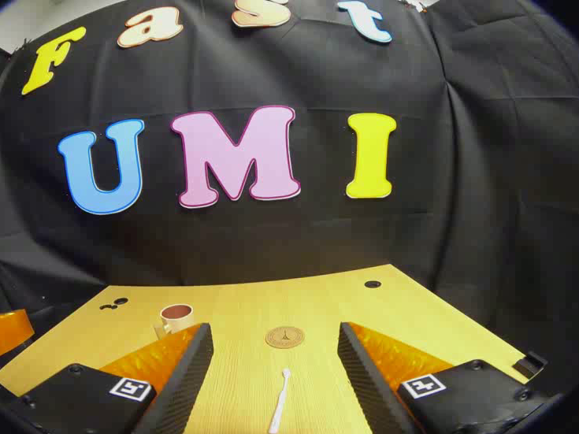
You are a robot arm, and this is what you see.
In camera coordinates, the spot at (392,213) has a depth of 84.0 centimetres.
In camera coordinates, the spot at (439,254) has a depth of 86.2 centimetres.
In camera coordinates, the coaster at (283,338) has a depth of 49.9 centimetres.
